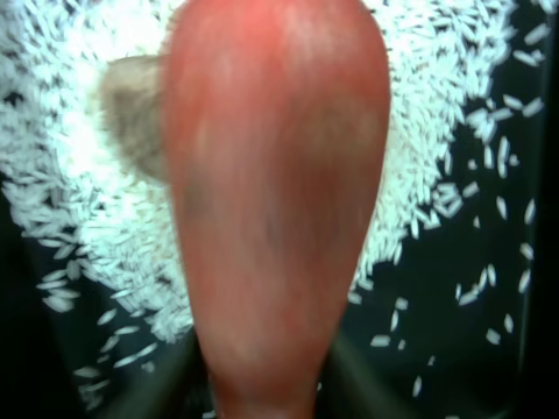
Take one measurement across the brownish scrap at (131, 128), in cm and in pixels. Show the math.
True size ≈ 3.1 cm
Edges: (130, 57), (132, 167)
Size in pixels = √((132 - 130)² + (167 - 57)²) = 110 px
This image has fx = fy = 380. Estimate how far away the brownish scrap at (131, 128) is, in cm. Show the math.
Distance from the camera = focal length · true size / size in pixels = 380 · 3.1 / 110 = 10.7 cm
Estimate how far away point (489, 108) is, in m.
0.117
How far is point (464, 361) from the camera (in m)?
0.143
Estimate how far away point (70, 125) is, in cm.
10.9
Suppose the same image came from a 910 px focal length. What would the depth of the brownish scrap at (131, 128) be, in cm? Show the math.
Distance from the camera = focal length · true size / size in pixels = 910 · 3.1 / 110 = 25.6 cm
